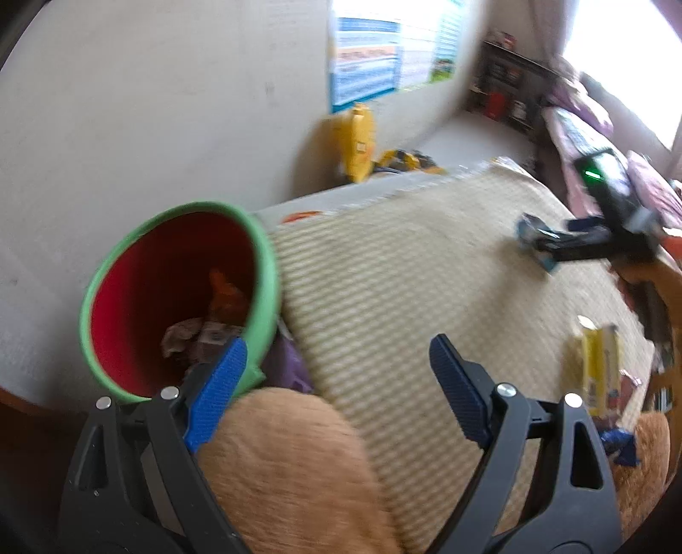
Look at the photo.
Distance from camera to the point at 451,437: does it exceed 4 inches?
Yes
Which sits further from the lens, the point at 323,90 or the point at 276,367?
The point at 323,90
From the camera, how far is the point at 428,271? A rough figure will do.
11 inches
